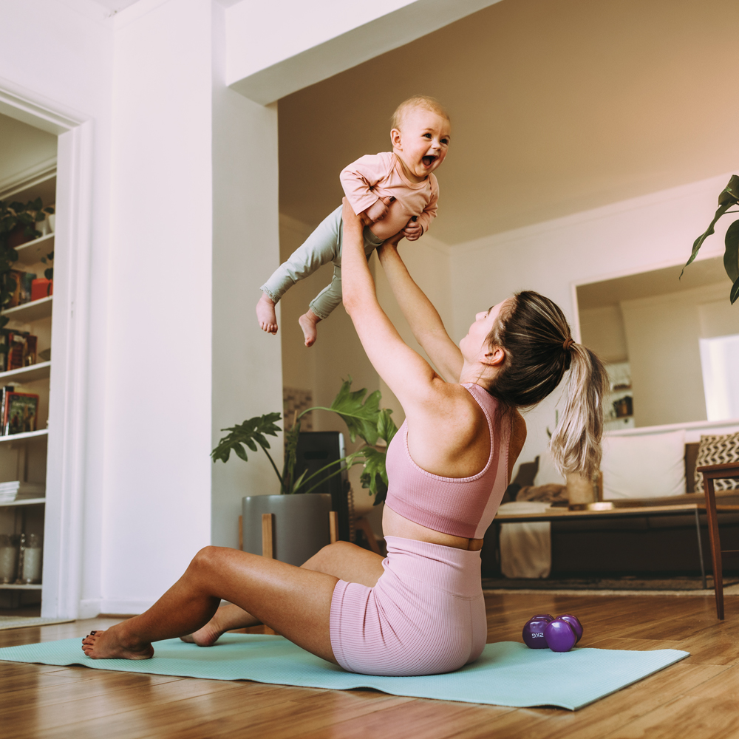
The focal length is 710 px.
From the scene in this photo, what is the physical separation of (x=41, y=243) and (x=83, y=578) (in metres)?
2.22

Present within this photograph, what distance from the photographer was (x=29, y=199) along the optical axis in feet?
15.2

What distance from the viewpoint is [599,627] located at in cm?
241

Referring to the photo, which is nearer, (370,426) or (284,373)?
(370,426)

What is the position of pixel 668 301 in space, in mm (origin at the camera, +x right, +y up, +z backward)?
(2400, 549, -5676)

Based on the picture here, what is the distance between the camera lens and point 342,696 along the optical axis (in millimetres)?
1410

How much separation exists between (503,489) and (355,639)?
0.46m

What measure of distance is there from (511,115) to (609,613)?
10.7 ft

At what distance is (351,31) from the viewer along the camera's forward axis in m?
2.97

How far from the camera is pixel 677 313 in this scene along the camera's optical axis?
5.64 m

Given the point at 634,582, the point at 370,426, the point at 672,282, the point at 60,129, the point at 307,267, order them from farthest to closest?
the point at 672,282 > the point at 634,582 > the point at 60,129 > the point at 370,426 > the point at 307,267

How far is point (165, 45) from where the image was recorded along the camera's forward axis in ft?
11.4

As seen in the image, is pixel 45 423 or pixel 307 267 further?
pixel 45 423

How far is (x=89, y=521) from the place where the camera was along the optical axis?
10.6 ft

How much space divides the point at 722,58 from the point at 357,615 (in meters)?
4.11

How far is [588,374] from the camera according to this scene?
1532 millimetres

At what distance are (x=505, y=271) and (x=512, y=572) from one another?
2.85 metres

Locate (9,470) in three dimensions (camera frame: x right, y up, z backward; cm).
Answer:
(-219, -61, -429)

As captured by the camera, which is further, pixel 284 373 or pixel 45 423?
pixel 284 373

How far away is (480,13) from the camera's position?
12.0ft

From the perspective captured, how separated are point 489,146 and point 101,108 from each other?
2669 millimetres

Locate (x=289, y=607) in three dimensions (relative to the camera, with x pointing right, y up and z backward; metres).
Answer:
(-0.17, -0.51, -1.51)

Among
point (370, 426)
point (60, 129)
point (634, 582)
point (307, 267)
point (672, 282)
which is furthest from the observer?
point (672, 282)
